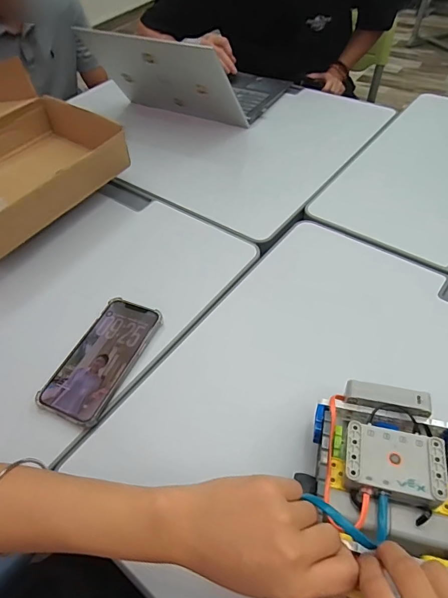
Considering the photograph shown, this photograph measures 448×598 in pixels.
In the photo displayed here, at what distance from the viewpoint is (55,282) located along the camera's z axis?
581mm

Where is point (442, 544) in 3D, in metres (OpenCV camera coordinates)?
(0.161, 0.180, 0.293)

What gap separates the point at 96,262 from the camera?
0.61m

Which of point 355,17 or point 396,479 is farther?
point 355,17

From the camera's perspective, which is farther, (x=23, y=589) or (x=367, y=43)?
(x=367, y=43)

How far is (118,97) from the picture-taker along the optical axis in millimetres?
952

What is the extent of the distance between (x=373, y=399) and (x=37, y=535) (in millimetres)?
293

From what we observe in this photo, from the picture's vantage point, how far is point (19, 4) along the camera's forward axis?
1.11 meters

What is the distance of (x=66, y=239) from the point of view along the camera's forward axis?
611 millimetres

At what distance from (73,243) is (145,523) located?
17.87 inches

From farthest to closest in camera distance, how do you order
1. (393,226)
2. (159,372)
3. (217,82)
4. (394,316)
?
(217,82) > (393,226) > (394,316) > (159,372)

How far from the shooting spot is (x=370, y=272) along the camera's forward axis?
55.9cm

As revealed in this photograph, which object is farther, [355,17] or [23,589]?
[355,17]

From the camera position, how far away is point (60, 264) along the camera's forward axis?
59.4cm

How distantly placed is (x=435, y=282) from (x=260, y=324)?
0.774 feet

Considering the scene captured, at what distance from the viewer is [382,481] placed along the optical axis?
0.31 m

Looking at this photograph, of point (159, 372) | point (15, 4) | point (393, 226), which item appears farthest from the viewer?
point (15, 4)

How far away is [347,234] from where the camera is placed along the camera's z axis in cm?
59.5

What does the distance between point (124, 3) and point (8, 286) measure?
1.70 m

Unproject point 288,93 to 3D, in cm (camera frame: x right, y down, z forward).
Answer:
(14.8, -46.9, 91.1)

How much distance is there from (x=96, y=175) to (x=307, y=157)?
16.61 inches

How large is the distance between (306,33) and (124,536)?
3.949 feet

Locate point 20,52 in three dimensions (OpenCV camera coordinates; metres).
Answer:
(-0.607, -0.734, 1.190)
